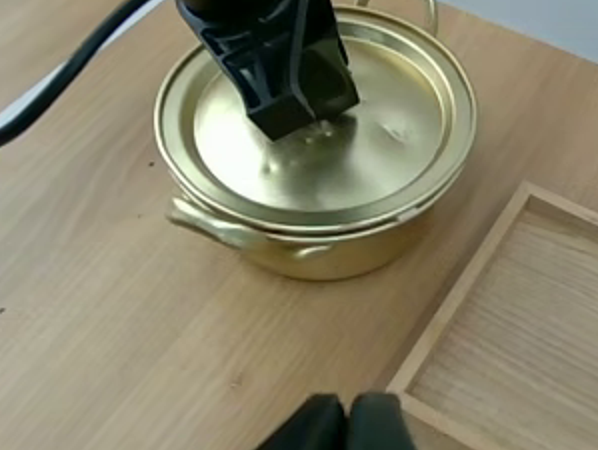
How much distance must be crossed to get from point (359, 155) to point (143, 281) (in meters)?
0.143

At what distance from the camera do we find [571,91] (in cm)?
51.3

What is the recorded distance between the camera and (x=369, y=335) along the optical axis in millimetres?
417

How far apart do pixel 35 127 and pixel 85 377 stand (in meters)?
0.188

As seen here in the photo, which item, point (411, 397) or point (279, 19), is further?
point (411, 397)

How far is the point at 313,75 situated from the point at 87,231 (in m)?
0.185

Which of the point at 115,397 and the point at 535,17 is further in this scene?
the point at 535,17

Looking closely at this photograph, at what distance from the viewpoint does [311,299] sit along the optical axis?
43.3 cm

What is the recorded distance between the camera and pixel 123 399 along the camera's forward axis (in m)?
0.409

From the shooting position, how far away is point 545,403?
0.374m

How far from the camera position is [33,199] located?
1.619 ft

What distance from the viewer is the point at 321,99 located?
378 millimetres

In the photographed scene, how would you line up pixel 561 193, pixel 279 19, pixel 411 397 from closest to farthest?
pixel 279 19 < pixel 411 397 < pixel 561 193

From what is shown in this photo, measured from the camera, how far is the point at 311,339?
0.419 metres

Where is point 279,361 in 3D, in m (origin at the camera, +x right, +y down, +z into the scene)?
(-0.009, 0.071, 0.414)

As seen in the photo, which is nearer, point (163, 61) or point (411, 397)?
point (411, 397)

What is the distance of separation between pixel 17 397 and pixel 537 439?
25.9cm

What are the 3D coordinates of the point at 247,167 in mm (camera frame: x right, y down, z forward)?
(-25, -29, 400)

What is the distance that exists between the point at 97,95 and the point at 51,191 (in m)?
0.083

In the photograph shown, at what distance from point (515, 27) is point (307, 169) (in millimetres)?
248

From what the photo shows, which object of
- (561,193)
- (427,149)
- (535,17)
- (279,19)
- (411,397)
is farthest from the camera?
(535,17)

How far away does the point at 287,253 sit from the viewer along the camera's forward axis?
379 millimetres

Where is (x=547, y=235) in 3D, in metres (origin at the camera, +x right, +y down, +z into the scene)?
(0.143, 0.006, 0.433)
